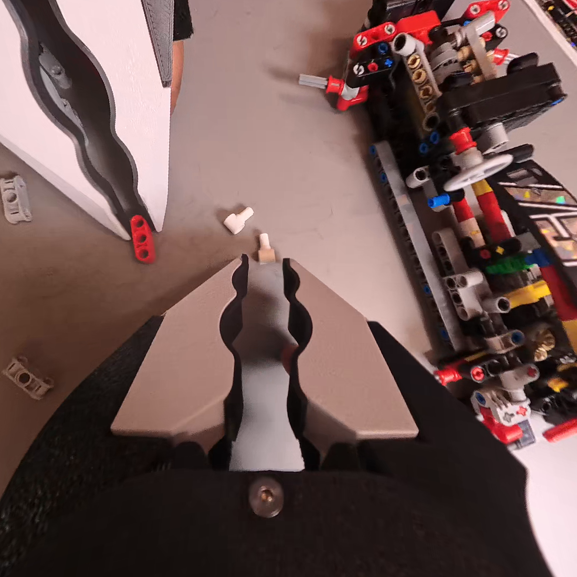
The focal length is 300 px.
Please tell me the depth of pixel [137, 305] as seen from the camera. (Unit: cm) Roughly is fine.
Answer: 15cm
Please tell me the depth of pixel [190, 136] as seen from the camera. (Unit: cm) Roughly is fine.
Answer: 16cm
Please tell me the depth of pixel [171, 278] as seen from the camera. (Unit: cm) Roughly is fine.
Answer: 15cm
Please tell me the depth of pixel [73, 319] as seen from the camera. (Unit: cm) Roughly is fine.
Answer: 14cm
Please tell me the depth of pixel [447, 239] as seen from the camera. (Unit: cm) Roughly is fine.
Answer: 16cm
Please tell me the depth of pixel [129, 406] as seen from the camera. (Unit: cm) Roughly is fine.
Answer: 7cm
